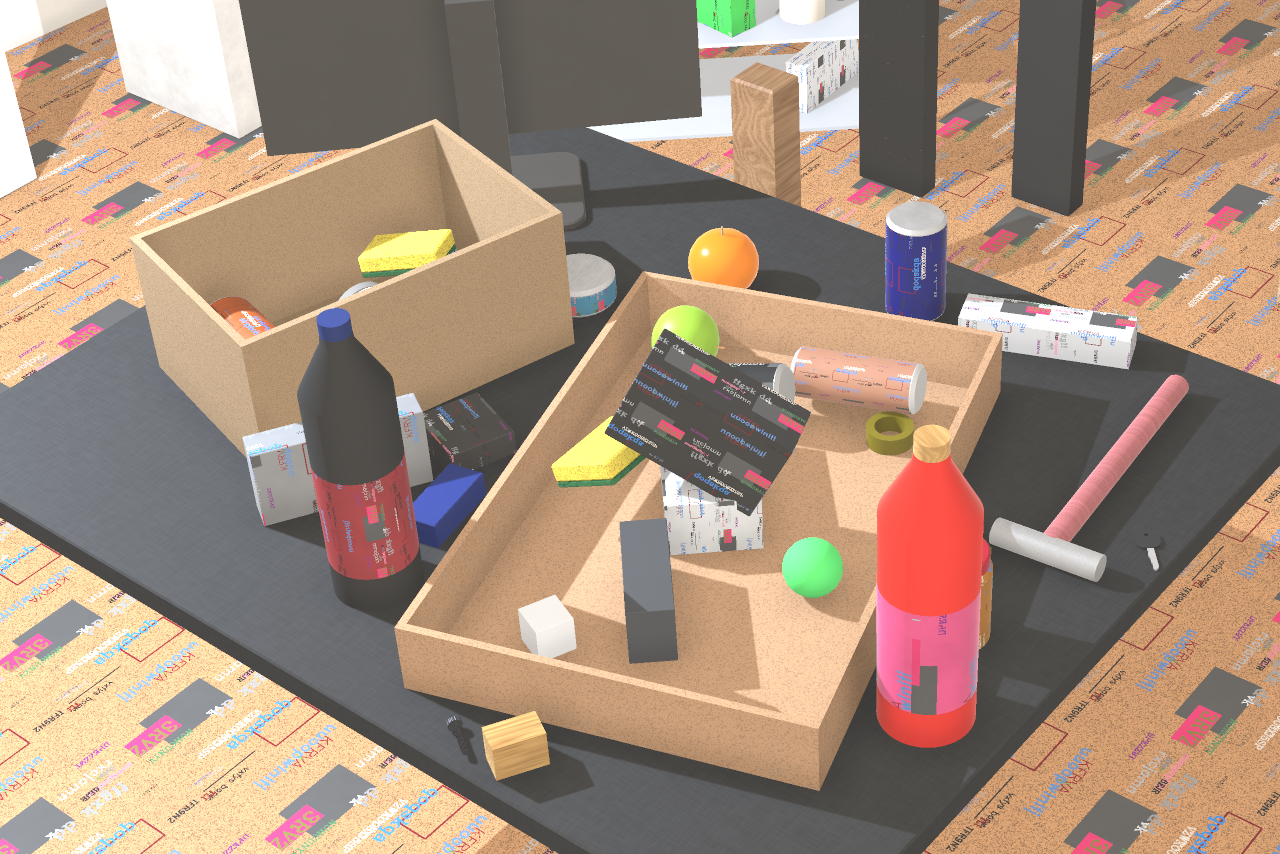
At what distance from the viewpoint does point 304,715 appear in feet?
10.17

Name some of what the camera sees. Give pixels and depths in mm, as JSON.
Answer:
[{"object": "can", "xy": [859, 380], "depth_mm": 2323}, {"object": "key", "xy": [1149, 545], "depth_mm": 2176}]

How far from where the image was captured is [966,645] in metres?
1.93

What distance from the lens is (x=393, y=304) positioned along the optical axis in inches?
91.60

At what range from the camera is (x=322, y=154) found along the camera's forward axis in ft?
14.10

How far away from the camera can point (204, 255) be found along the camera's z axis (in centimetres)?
247.0

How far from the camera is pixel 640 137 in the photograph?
426.1 centimetres

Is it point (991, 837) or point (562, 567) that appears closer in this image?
point (562, 567)

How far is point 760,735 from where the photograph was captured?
1941 mm

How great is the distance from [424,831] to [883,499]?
4.039 feet

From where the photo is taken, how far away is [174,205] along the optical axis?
418.2 cm

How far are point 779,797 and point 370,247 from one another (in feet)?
2.90

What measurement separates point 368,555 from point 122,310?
75.70 inches

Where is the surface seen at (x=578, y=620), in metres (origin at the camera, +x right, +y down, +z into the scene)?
(-0.058, 0.182, 2.141)

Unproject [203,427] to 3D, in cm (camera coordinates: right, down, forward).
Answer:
(-46.5, 0.1, 242.3)

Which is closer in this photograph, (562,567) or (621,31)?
(562,567)

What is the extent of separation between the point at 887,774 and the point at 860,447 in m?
0.45

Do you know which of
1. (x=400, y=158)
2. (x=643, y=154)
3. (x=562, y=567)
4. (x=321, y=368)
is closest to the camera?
(x=321, y=368)
